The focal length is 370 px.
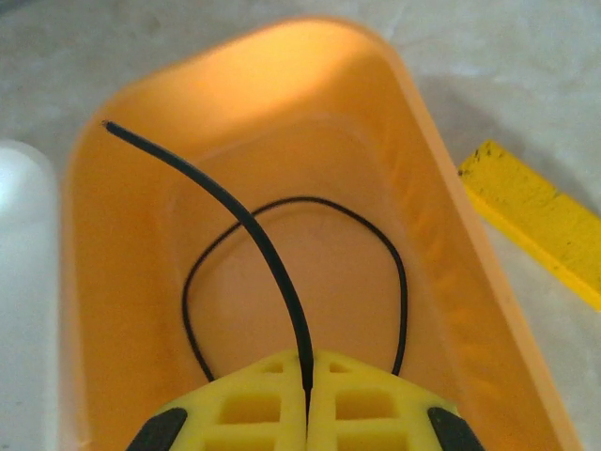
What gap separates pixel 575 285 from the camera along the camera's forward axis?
0.545ft

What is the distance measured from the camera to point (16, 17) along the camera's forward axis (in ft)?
1.05

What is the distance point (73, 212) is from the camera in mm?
166

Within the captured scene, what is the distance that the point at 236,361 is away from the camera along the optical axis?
7.61 inches

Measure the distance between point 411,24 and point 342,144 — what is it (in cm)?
9.4

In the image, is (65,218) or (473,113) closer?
(65,218)

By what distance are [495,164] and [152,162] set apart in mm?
183

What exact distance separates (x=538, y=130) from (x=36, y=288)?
1.027 feet

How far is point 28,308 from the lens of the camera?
0.23 meters

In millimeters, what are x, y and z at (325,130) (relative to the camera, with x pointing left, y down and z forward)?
(-14, -58, 217)

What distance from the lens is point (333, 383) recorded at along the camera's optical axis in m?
0.07

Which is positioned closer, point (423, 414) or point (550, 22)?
point (423, 414)

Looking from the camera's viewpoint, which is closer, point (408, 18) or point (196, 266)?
point (196, 266)

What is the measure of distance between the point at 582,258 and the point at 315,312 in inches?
4.92

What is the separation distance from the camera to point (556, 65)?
0.20m

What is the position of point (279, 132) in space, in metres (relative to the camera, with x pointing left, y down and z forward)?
(0.013, -0.058, 0.223)

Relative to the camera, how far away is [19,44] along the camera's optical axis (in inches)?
12.15

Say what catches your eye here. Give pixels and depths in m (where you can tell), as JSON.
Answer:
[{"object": "orange tub", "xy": [451, 283], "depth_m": 0.161}, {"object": "black cable", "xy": [236, 209]}]
